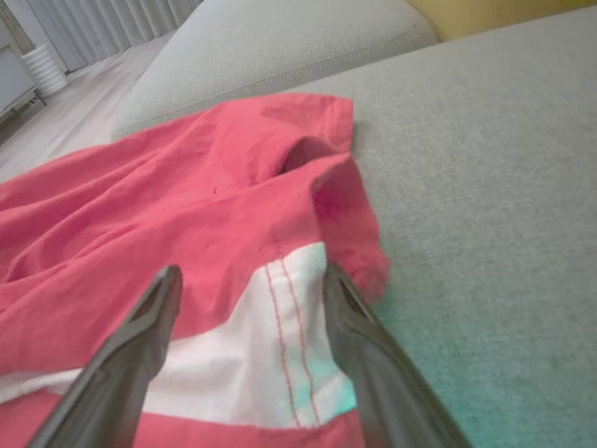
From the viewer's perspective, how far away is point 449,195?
171mm

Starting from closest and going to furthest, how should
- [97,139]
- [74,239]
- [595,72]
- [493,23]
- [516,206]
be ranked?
[516,206], [74,239], [595,72], [493,23], [97,139]

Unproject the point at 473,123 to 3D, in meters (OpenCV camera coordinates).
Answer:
(0.096, -0.056, 0.208)

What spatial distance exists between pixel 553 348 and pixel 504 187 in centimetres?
7.6

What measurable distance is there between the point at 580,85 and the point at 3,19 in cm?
389.2

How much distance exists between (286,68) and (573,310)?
479 mm

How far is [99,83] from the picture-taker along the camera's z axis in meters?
2.561

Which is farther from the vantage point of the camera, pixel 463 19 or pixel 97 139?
pixel 97 139

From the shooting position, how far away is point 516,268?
138mm

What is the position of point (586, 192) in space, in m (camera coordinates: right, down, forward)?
(0.118, -0.013, 0.156)

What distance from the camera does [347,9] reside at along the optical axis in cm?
58.2

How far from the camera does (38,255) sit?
0.178 metres

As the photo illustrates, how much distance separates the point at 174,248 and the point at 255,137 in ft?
0.249

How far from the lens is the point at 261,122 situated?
0.635 ft

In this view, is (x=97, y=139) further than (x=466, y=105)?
Yes

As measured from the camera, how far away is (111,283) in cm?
14.3

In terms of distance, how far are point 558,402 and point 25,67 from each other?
11.484 ft

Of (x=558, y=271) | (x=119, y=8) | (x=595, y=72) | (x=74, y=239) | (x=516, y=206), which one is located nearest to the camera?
(x=558, y=271)

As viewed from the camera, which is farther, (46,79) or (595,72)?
(46,79)

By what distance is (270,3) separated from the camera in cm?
74.2

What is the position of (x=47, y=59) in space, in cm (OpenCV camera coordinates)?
(-217.9, -145.6, 272.4)

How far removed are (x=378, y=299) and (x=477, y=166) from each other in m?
0.090

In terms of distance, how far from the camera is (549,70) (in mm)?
236
